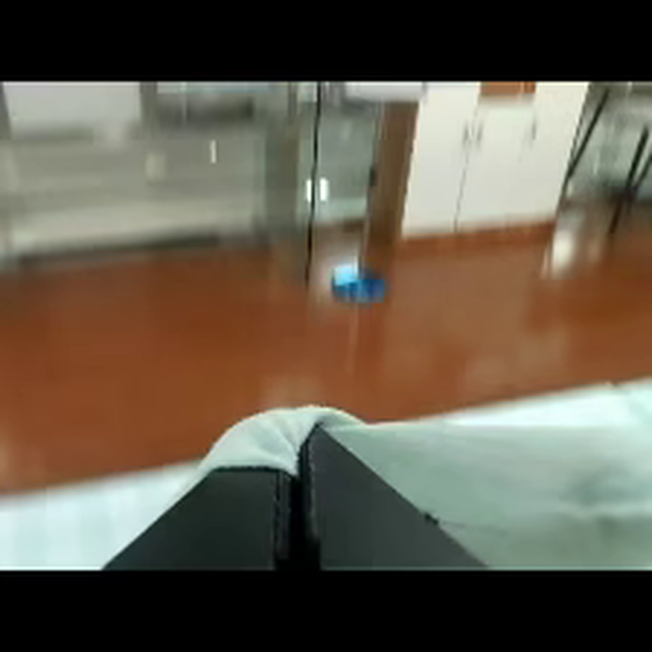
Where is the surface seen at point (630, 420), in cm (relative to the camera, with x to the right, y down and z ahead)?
(53.0, 13.5, 113.3)

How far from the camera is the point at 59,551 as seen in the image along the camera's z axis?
0.855 metres

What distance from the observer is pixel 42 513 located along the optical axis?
906 millimetres

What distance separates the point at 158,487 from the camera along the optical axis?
0.957m

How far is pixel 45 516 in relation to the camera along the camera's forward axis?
90.1 centimetres

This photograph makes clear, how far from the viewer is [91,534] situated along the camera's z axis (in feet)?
2.888

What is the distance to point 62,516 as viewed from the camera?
0.903 metres

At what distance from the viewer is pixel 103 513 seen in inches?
35.89

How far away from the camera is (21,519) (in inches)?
35.26

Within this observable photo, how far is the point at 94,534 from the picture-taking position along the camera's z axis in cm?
88.1

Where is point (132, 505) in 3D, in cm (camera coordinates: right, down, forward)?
(-22.7, 22.3, 92.7)
